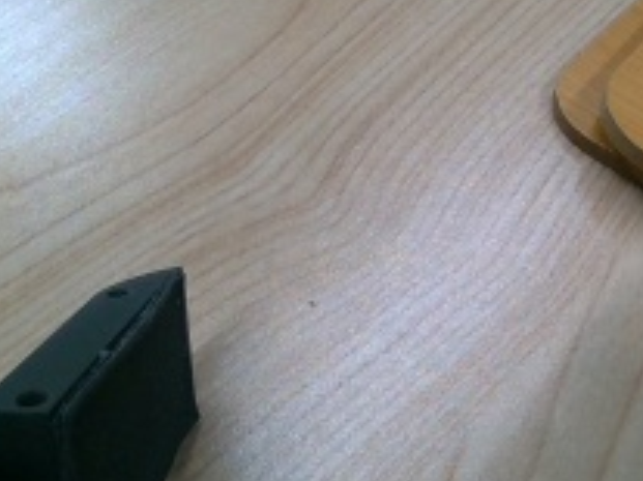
- How far from the camera would you say the spot at <321, 147> is? Reply in plain English.
- Around 12.8 cm.
- Tell me if the spot at <327, 147> is farther away than the spot at <560, 349>.
- yes
- Find the depth of the spot at <464, 32>. Reply in plain English.
- About 14.2 cm.
- What distance is the spot at <582, 150> from the camera at? Reply in plain English.
- 12.3 cm from the camera.
- Distance of the spot at <455, 54> from the lens? Reply in plain English.
- 13.8 cm.
- I need to know: is the spot at <200, 125> over 10 cm from the camera?
- yes
- How far off is the spot at <321, 147> from the spot at <200, 125>? Reply in plain English.
- Straight line: 2.4 cm.
